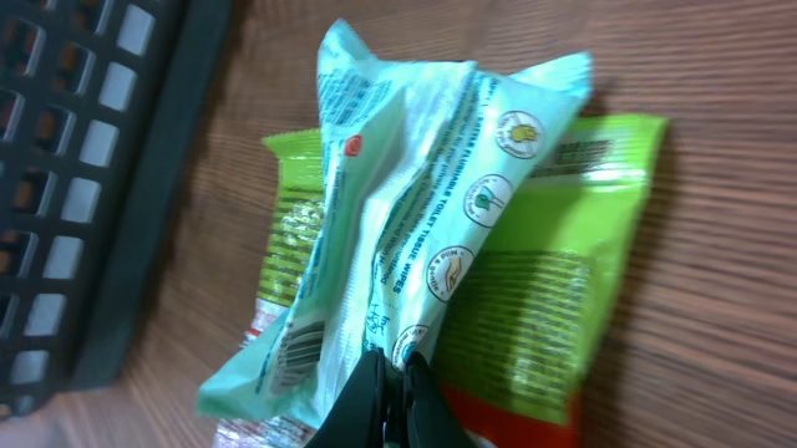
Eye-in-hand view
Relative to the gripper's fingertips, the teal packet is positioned 1.2 cm to the right, 5.0 cm up and 2.9 cm forward.
